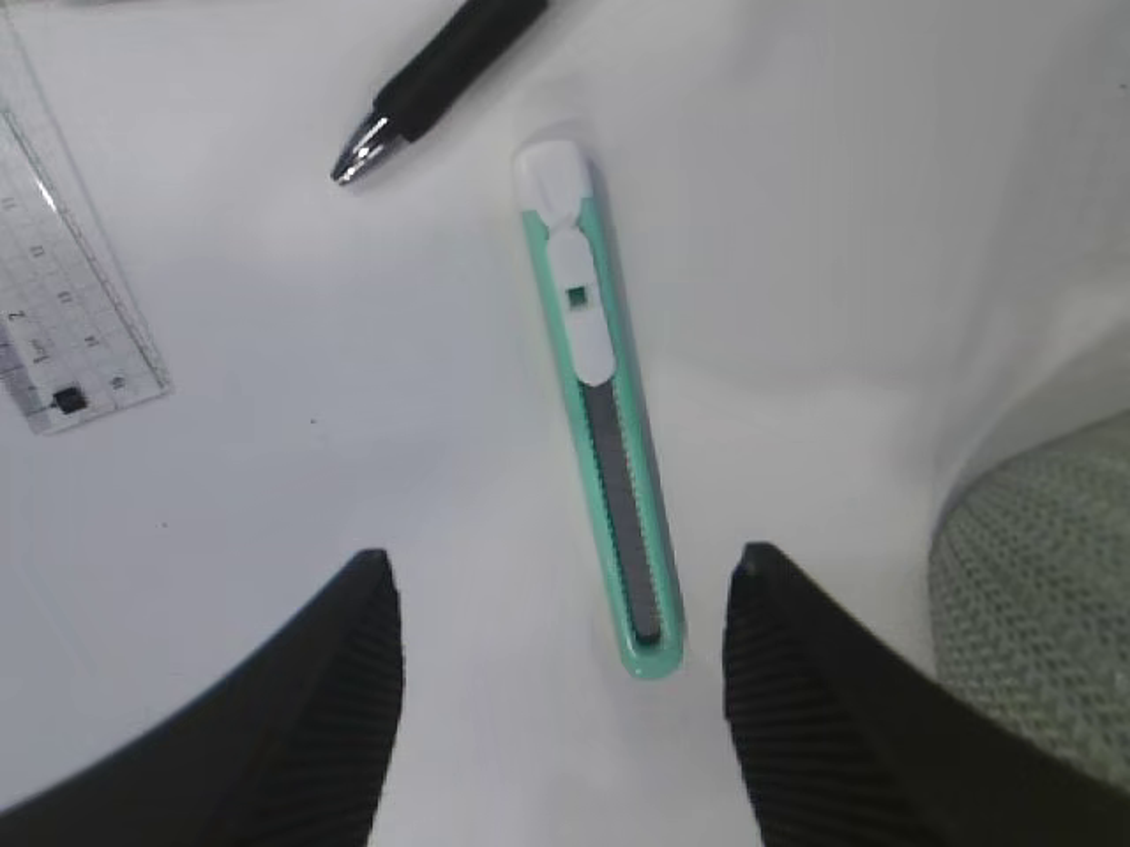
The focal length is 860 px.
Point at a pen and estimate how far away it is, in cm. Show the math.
Position in the image: (484, 27)
Opposite edges: (411, 61), (453, 102)
Apparent size = √((453 - 411)² + (102 - 61)²) = 59 px
True size ≈ 1.1 cm
Depth = focal length × true size / apparent size = 860 × 1.1 / 59 = 16.0 cm
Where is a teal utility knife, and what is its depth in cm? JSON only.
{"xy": [567, 239], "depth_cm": 18.0}
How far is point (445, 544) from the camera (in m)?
0.204
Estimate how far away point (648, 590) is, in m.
0.209
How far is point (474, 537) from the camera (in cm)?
20.4
